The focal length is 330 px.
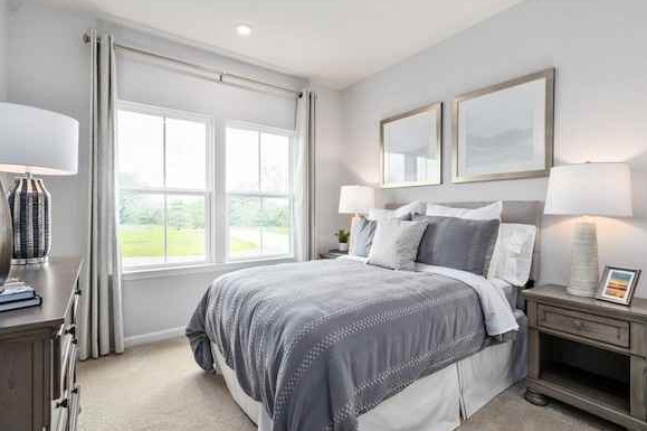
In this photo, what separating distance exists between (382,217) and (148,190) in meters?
2.22

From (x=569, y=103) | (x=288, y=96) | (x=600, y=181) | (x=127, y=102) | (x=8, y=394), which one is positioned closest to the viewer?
(x=8, y=394)

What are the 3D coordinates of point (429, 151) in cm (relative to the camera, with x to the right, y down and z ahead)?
(105, -63, 330)

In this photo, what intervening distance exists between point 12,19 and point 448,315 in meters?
3.69

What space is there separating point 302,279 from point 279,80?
267 centimetres

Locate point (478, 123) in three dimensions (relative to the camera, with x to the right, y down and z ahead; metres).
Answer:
(1.34, -0.79, 2.90)

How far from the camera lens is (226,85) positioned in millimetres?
3432

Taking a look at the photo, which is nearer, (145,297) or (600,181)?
(600,181)

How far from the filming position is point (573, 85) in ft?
7.71

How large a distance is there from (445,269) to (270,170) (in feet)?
7.61

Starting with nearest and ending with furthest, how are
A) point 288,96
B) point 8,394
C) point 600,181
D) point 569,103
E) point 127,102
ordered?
point 8,394
point 600,181
point 569,103
point 127,102
point 288,96

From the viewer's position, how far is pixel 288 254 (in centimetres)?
398

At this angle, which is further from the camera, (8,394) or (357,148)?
(357,148)

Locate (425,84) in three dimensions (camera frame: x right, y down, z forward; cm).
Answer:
(102, -132, 335)

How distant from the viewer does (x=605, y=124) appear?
7.28ft

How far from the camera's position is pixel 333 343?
1362 mm

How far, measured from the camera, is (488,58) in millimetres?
2834

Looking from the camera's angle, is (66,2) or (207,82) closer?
(66,2)

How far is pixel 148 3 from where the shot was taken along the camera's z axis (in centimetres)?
252

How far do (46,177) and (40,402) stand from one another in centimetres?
252

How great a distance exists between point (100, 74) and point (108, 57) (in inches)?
6.4

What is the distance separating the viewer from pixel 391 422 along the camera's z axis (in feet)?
5.16

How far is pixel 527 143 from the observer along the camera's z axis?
2.58 meters
